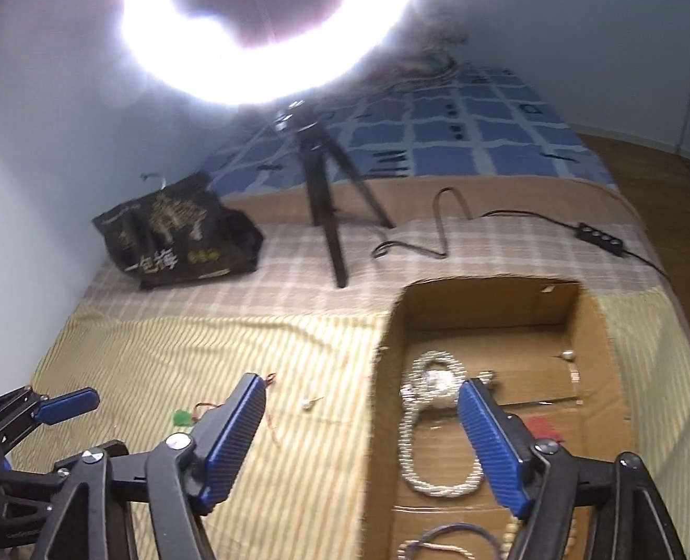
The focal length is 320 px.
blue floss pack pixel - not found
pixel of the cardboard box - x=490, y=306
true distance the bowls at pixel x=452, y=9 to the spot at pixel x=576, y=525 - can't see any bowls
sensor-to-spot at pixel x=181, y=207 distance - 14.0 in
